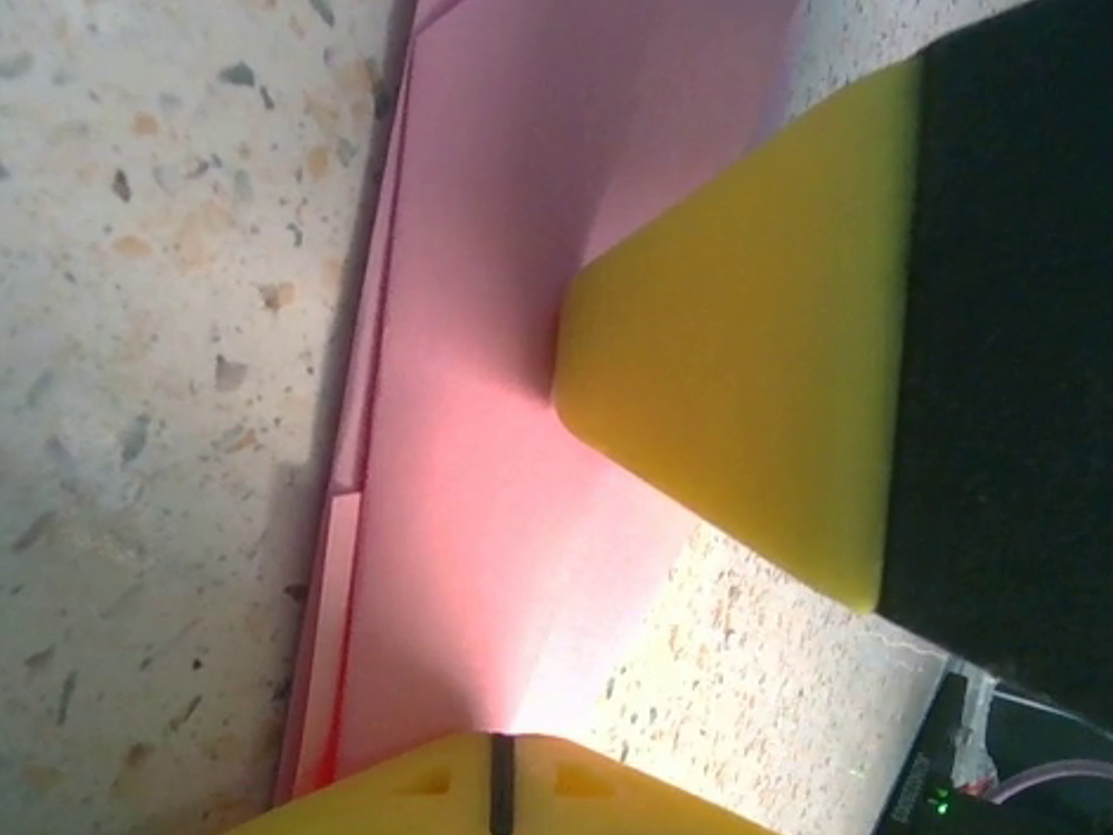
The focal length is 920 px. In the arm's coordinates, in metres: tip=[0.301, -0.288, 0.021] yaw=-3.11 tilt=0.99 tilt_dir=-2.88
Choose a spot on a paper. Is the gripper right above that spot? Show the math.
Paper: at (599, 53)
Spot straight below the gripper: (430, 749)
Offset right in the picture ≈ 0.028 m
Offset up in the picture ≈ 0.071 m
Picture right, in the arm's axes = (cos(yaw), sin(yaw)) = (cos(-3.11), sin(-3.11)) = (-1.000, -0.032)
Picture up, in the arm's axes = (-sin(yaw), cos(yaw)) = (0.032, -1.000)
Move = offset right × picture right + offset up × picture up = 0.028 × (-1.000, -0.032) + 0.071 × (0.032, -1.000) = (-0.026, -0.072) m
New position = tip + move = (0.301, -0.288) + (-0.026, -0.072) = (0.275, -0.360) m
Distance to move = √((-0.026)² + (-0.072)²) = 0.077 m
Lined up (within 0.02 m)? 0.077 ≥ 0.02, so no
